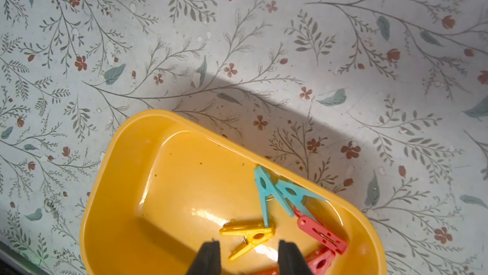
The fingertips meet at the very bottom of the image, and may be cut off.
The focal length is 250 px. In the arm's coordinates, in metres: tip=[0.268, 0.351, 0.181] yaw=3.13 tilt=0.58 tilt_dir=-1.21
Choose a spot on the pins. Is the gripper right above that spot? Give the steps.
Pins: pixel (322, 233)
Where the gripper would land: (284, 184)
Error right in the image ≈ 0.035 m
Error up in the image ≈ -0.041 m
Image right, in the arm's axes = (cos(yaw), sin(yaw)) = (cos(3.13), sin(3.13)) = (-1.000, 0.012)
Image up, in the arm's axes = (-sin(yaw), cos(yaw)) = (-0.012, -1.000)
Move = error right × image right + error up × image up = 0.035 × (-1.000, 0.012) + (-0.041) × (-0.012, -1.000) = (-0.035, 0.041) m
Goal = tip + move = (0.268, 0.351) + (-0.035, 0.041) = (0.233, 0.392) m
Length of the move = √((-0.035)² + 0.041²) = 0.054 m
Lined up (within 0.02 m)? 0.054 ≥ 0.02, so no
